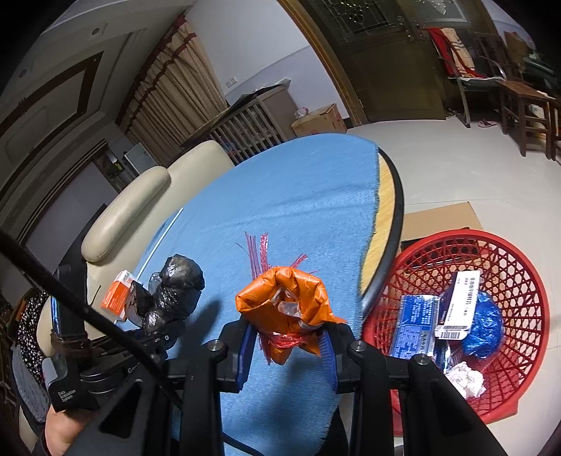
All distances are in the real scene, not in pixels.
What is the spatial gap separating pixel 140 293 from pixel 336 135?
605 mm

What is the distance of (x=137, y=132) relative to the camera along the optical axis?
315.9 cm

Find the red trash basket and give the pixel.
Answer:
(519, 291)

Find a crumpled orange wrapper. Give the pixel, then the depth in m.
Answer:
(286, 302), 0.096 m

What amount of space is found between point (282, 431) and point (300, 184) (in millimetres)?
422

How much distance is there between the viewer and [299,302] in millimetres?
95

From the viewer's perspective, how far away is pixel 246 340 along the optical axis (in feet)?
0.275

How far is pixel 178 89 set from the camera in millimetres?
2325

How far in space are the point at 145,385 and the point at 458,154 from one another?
5.949 ft

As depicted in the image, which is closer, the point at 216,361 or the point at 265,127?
the point at 216,361

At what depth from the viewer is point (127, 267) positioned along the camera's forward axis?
0.667 meters

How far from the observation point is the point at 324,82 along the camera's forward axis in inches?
74.34

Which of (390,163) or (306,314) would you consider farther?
(390,163)

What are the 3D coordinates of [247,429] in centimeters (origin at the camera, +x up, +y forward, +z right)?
(-18.5, 15.7, -3.7)

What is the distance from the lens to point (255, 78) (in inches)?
80.82

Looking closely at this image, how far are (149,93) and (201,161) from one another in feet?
10.561

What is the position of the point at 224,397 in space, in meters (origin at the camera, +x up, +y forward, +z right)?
(-0.172, 0.195, -0.068)

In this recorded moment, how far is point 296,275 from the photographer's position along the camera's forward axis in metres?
0.093

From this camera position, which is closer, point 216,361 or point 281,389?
point 216,361
